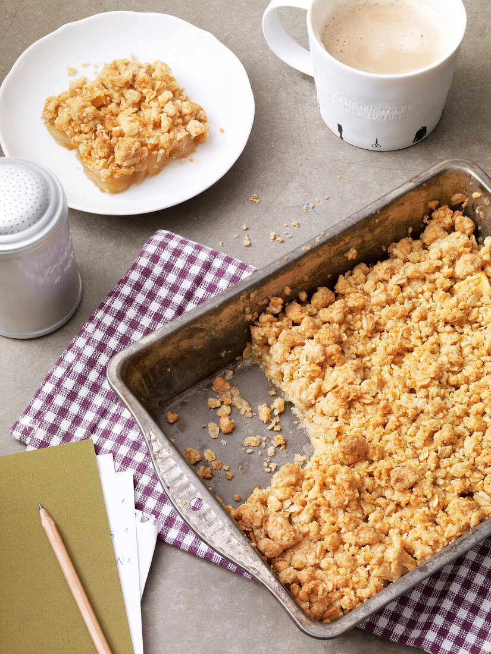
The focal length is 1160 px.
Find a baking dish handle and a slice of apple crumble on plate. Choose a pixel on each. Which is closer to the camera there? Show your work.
Baking dish handle: pixel (213, 519), depth ≈ 70.0 cm
Slice of apple crumble on plate: pixel (126, 123), depth ≈ 82.3 cm
Depths: 70.0 < 82.3
Answer: baking dish handle
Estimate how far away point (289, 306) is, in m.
0.764
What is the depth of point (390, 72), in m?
0.805
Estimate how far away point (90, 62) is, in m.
0.873
